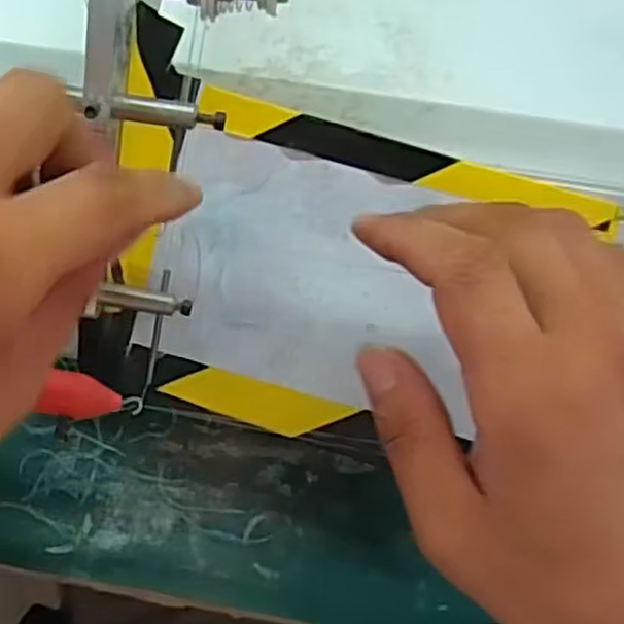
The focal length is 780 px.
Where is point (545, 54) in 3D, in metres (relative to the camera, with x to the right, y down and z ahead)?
(0.113, -0.129, 0.417)

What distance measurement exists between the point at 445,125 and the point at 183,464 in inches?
9.04

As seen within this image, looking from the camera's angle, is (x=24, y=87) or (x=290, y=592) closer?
(x=24, y=87)

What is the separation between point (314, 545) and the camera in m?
0.43

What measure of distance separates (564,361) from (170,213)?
0.13 meters

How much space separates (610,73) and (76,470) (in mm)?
355

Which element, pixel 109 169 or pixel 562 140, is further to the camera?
pixel 562 140

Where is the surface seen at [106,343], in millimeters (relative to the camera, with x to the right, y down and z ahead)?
(-97, 15, 352)

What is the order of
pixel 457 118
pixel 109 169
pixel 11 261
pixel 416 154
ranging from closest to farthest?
pixel 11 261 → pixel 109 169 → pixel 416 154 → pixel 457 118

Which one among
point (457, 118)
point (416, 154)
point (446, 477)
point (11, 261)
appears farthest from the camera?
point (457, 118)

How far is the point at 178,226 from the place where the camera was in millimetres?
356

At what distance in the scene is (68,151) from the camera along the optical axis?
231mm

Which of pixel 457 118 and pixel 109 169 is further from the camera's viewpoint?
pixel 457 118

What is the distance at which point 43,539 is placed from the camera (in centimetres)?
41.2

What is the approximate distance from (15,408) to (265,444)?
0.762ft

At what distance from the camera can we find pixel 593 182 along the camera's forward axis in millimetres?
407

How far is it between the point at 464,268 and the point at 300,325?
133 mm

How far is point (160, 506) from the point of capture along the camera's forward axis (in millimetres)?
426

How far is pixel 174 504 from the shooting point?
428 mm

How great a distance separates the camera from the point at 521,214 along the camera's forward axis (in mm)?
277

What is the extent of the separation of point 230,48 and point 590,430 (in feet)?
0.81

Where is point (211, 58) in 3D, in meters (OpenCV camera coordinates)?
(-0.051, -0.124, 0.379)

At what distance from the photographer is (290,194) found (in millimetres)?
358
